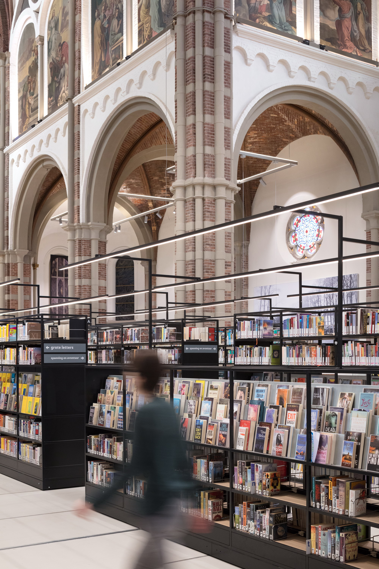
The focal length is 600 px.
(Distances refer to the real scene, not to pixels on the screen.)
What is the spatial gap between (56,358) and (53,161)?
1079 cm

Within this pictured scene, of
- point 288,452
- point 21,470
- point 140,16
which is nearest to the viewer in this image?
point 288,452

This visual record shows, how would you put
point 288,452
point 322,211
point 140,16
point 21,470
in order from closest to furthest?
point 288,452
point 21,470
point 140,16
point 322,211

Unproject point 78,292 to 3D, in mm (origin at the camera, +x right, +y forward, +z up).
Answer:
(-2733, 14742, -203)

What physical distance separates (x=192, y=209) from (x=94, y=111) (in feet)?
17.2

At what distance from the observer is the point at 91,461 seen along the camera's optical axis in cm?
607

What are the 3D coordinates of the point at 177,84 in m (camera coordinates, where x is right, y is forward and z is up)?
(-0.22, 11.11, 3.70)

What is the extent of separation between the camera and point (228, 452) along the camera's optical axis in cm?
452

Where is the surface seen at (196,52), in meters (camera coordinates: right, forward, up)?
(0.13, 10.86, 4.21)

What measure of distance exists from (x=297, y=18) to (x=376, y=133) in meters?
3.10

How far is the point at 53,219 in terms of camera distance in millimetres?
19734

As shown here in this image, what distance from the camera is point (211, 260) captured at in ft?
35.2

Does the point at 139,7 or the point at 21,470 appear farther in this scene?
the point at 139,7

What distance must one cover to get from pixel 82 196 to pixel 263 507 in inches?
462

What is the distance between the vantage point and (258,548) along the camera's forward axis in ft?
13.2

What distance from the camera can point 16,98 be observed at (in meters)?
19.2

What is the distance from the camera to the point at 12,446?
782cm

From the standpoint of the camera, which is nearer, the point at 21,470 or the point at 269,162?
the point at 21,470

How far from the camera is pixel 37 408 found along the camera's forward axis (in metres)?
7.24

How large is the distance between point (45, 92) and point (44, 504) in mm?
13773

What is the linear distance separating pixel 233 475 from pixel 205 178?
724cm

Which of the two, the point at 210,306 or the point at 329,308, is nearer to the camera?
the point at 210,306

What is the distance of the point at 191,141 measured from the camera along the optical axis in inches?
428
